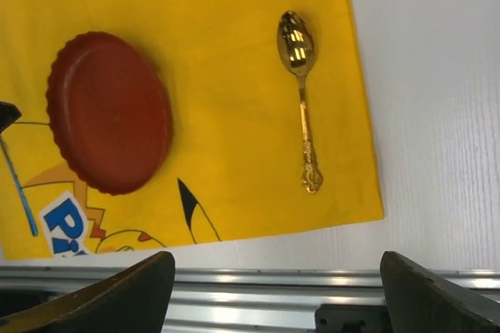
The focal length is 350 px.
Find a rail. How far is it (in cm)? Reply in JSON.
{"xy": [267, 285], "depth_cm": 39.4}
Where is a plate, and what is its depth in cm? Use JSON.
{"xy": [109, 111], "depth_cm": 40.3}
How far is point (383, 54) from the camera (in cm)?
30.4
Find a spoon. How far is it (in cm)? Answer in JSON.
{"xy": [303, 98], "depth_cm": 33.1}
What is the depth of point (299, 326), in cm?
39.0
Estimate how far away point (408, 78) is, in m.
0.301
